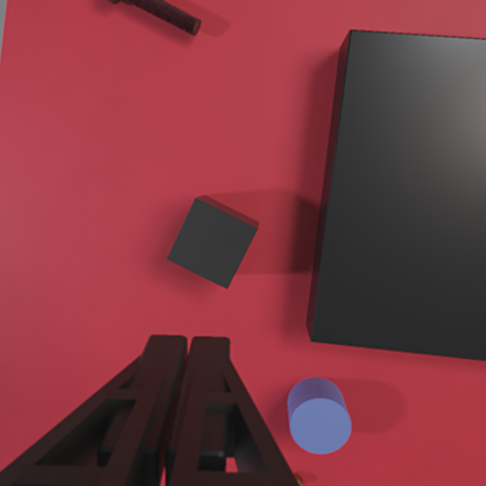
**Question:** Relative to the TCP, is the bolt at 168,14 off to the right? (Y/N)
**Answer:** N

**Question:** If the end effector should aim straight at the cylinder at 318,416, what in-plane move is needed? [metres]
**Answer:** 0.052 meters to the right, 0.080 meters down

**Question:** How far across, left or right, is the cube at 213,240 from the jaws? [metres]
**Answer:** 0.001 meters to the right

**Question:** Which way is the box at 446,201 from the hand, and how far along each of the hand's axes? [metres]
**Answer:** 0.102 meters to the right, 0.025 meters up, 0.090 meters forward

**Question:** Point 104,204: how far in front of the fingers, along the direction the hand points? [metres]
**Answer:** 0.127 meters

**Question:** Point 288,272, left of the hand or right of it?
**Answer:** Right

